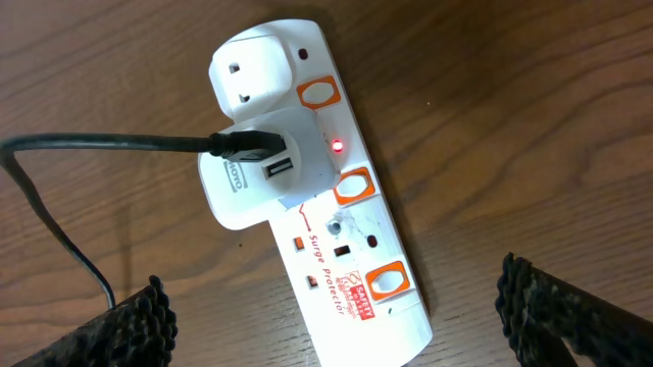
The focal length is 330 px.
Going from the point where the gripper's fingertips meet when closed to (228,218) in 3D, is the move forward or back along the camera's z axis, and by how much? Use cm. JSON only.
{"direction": "forward", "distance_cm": 6.7}

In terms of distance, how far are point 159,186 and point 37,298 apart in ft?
0.51

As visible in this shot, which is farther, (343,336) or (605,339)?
(343,336)

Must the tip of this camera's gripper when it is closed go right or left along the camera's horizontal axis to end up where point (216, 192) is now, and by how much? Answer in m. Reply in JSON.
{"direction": "left", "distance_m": 0.052}

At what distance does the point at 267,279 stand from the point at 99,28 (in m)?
0.23

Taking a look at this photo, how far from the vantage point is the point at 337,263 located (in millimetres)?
182

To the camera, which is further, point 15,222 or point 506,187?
point 15,222

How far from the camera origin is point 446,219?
0.19m

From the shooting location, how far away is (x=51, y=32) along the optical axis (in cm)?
25.8

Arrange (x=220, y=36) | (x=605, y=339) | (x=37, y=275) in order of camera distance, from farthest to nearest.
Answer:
(x=37, y=275) > (x=220, y=36) > (x=605, y=339)

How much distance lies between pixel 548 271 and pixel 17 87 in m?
0.41

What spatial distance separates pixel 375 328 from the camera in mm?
178

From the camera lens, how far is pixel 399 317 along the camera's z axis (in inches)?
6.94

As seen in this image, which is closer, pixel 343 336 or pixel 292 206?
pixel 292 206

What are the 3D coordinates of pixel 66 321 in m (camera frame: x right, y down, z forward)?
(-0.208, 0.114, 0.266)

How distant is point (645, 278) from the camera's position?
0.556ft

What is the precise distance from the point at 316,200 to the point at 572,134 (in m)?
0.14

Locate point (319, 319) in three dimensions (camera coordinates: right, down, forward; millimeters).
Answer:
(-2, 78, 186)

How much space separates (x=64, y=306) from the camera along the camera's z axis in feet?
0.87

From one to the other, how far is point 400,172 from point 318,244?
0.06 meters

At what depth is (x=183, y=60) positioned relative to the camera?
0.754 ft

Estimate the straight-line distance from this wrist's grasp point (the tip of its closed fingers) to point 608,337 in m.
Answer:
0.06

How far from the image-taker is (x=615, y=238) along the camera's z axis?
17.2cm

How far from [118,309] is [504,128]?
19.2 cm

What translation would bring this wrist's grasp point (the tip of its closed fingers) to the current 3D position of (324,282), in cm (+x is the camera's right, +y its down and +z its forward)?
(0.1, 2.1, 8.9)

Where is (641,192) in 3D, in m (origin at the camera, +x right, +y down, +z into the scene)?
(0.163, 0.005, 0.169)

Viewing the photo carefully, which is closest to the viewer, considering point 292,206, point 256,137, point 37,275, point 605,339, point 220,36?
point 605,339
